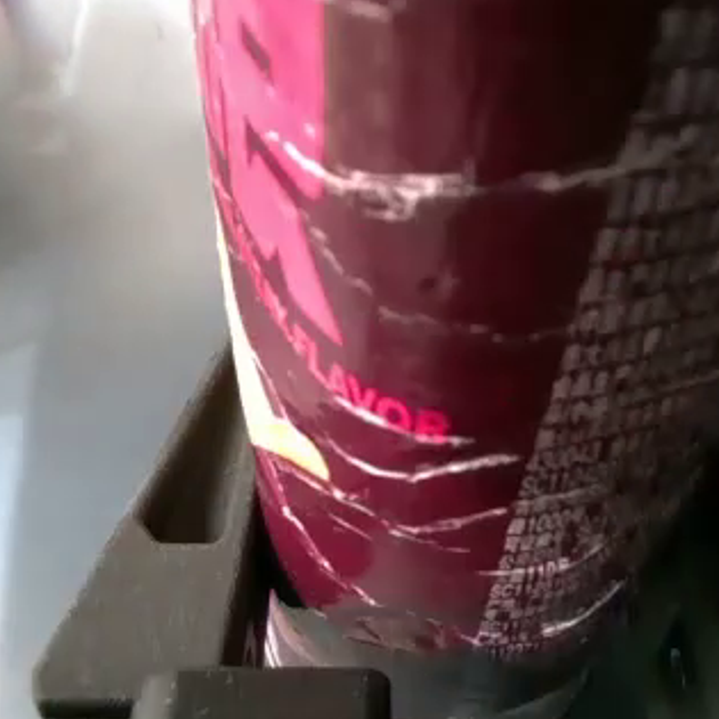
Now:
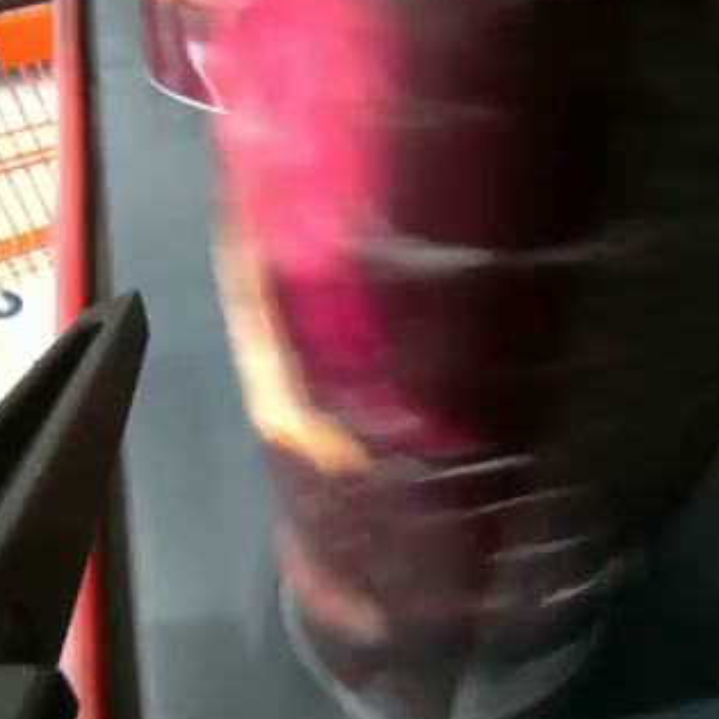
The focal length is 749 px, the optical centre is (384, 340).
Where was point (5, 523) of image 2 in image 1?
on the gripper
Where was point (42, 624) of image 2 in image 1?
on the gripper
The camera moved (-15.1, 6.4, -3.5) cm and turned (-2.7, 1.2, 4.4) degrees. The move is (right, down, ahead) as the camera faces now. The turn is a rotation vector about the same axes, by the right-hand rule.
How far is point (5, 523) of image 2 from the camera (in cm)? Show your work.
In image 1: it moves with the camera, so can't triangulate
Estimated depth ≈ 7.8 cm
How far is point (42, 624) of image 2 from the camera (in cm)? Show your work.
In image 1: it moves with the camera, so can't triangulate
Estimated depth ≈ 8.5 cm
